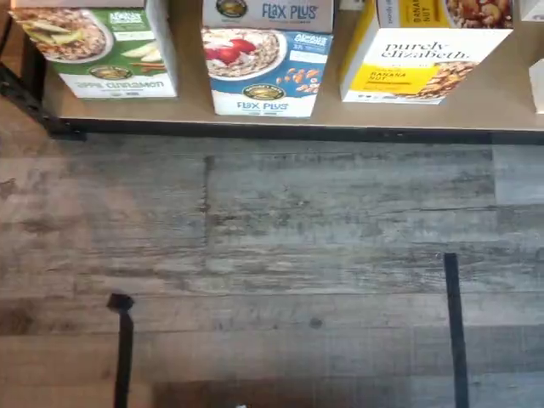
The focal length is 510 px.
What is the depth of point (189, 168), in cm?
74.4
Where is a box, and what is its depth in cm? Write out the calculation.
Pixel: (414, 48)
Edge pixels: (348, 52), (490, 52)
Size in the image = 490 - 348 = 142 px
True size ≈ 15.9 cm
Distance from the camera = focal length · true size / size in the image = 510 · 15.9 / 142 = 57.1 cm
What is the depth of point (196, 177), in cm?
74.2
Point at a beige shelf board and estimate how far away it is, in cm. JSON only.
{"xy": [494, 99], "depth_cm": 69.8}
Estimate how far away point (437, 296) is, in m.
0.731
